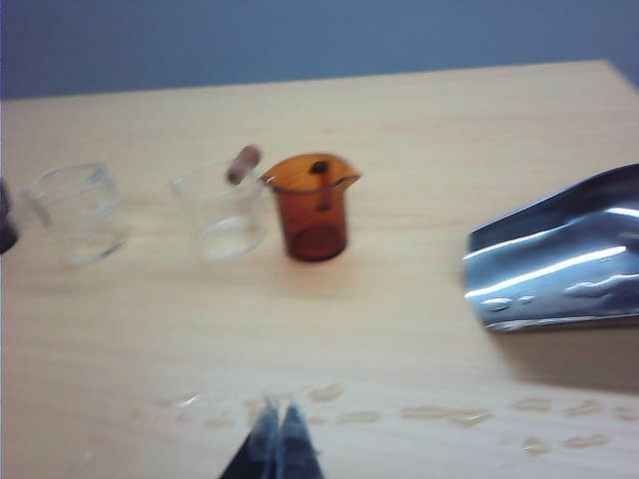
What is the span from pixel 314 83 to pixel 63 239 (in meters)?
0.415

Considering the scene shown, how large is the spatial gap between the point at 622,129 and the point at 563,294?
27.5cm

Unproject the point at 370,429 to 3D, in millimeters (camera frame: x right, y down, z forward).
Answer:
(22, 93, 221)

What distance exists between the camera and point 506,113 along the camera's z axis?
503 millimetres

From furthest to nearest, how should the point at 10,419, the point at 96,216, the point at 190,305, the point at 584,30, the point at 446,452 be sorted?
the point at 584,30 → the point at 96,216 → the point at 190,305 → the point at 10,419 → the point at 446,452

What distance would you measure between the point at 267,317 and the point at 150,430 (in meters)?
0.090

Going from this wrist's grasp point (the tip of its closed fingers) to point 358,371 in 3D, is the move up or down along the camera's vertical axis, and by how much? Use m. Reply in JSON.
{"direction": "down", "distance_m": 0.036}

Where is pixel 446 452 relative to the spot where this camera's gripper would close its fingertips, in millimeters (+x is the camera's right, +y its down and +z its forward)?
(64, 61, 112)

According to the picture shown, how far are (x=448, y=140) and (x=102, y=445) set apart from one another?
394 mm

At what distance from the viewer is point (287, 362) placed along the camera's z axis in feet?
0.853

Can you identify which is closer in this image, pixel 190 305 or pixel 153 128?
pixel 190 305

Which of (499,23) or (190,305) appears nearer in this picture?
(190,305)

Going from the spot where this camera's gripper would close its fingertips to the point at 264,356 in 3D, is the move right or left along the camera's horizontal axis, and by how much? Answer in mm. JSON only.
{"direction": "left", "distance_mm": 27}

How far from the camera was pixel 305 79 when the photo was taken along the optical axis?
689 mm

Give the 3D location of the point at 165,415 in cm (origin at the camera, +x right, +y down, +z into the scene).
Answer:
(-8.5, 9.4, 24.1)

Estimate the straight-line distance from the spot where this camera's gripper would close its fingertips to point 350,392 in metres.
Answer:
0.152

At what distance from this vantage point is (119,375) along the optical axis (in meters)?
0.267

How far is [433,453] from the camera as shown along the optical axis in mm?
208

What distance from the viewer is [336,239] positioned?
0.330 metres

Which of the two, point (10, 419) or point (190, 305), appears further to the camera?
point (190, 305)

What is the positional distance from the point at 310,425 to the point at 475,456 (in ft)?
0.257

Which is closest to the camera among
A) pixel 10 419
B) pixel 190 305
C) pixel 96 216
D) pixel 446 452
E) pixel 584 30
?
pixel 446 452

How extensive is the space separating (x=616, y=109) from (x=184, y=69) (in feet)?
1.944

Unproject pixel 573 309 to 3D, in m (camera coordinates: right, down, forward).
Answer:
(0.135, 0.039, 0.249)

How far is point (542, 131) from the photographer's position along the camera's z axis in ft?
1.499

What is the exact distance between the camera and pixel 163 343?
0.283 metres

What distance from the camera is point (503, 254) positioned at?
0.290 meters
